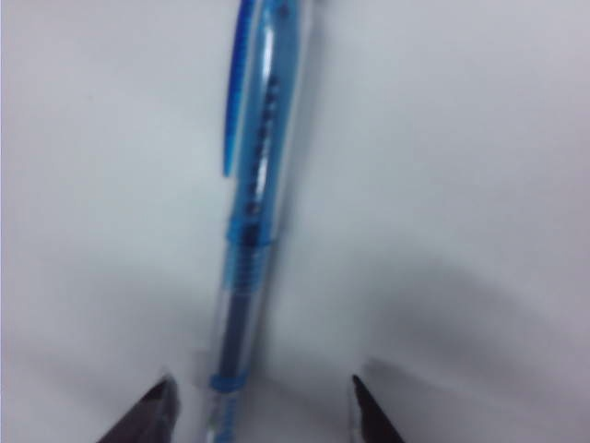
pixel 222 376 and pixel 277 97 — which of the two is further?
pixel 222 376

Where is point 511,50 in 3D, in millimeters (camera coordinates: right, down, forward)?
(44, -36, 88)

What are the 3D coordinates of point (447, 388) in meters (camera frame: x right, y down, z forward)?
(0.038, 0.043, 0.107)

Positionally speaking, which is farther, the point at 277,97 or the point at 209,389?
the point at 209,389

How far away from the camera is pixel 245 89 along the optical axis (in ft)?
0.292

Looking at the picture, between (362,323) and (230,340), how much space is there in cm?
3.4

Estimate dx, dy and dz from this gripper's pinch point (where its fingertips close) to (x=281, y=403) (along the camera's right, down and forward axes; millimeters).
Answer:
(4, 14, 21)

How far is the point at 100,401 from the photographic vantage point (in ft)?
0.424

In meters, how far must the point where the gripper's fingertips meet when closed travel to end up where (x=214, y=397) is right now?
0.023

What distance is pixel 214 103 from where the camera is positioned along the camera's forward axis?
0.103 metres

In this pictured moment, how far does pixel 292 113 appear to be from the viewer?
0.092 m

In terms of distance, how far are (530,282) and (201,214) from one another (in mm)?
82

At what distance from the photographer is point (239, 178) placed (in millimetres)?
93

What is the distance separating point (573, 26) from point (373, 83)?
41 mm

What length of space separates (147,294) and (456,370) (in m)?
0.085

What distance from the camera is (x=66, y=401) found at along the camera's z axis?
0.132 m

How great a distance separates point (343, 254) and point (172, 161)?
0.163 feet

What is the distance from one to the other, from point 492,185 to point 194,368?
0.092 metres

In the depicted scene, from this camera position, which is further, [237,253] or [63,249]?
[63,249]

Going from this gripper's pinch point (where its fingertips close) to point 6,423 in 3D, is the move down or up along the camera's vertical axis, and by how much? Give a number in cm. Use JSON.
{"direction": "down", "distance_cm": 3.1}

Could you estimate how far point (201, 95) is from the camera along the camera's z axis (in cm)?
10.3

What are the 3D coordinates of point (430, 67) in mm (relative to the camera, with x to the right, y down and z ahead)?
(29, -33, 92)

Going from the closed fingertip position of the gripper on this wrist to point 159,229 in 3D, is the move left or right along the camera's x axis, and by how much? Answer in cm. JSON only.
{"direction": "left", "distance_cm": 2.9}

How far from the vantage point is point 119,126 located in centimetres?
10.9

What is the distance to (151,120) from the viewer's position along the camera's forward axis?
0.107 metres
